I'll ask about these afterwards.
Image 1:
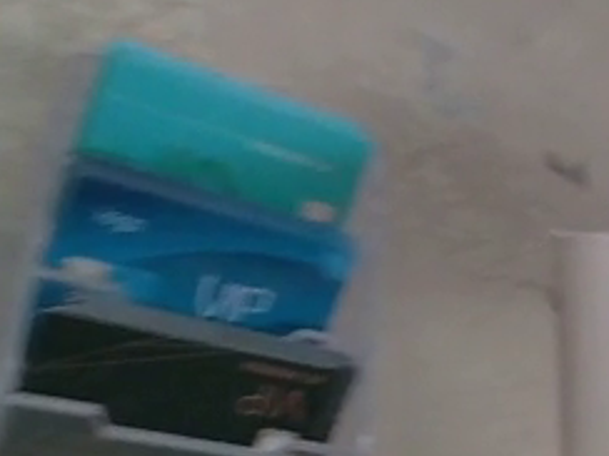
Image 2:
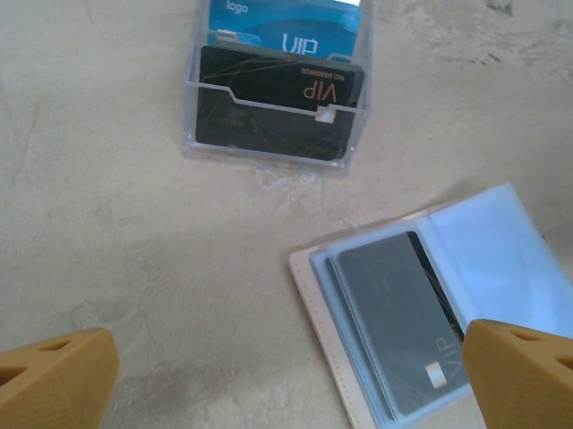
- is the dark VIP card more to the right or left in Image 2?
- right
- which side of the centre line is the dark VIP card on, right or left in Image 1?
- left
